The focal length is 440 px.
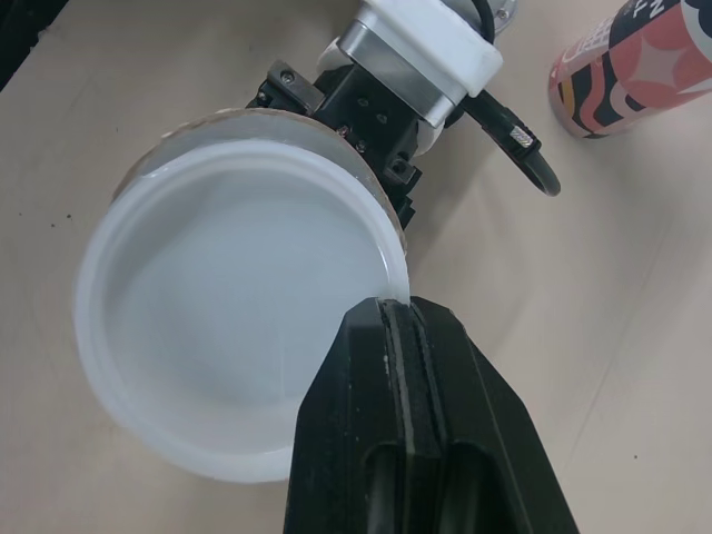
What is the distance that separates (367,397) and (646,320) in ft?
0.99

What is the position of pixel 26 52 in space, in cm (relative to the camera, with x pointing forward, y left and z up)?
(21.7, 16.5, 10.8)

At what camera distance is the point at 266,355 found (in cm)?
10.8

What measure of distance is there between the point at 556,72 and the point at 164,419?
29.6cm

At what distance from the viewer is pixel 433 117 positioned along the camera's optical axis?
13.1cm

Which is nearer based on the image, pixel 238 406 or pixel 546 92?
pixel 238 406

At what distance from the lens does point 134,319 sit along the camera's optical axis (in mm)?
98

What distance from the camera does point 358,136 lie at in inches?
6.71

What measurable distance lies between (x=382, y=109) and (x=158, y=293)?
111 millimetres

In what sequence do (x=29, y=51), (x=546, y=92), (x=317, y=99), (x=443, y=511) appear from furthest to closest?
(x=546, y=92)
(x=29, y=51)
(x=317, y=99)
(x=443, y=511)

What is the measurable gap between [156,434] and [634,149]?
33.3cm

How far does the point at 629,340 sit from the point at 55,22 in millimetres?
383

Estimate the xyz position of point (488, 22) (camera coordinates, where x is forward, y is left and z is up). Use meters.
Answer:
(0.182, -0.056, 0.104)

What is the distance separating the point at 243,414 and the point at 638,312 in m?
0.29

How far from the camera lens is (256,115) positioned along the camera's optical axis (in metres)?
0.10

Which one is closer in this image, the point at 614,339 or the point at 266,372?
the point at 266,372

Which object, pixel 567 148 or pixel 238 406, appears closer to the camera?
pixel 238 406

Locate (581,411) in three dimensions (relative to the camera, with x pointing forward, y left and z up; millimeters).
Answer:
(277, -144, -91)

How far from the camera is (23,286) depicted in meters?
0.21

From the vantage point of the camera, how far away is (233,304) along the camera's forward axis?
4.19 inches

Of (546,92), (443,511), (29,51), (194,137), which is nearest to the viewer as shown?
(443,511)

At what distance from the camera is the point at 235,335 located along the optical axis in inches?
4.21

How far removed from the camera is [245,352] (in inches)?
4.22
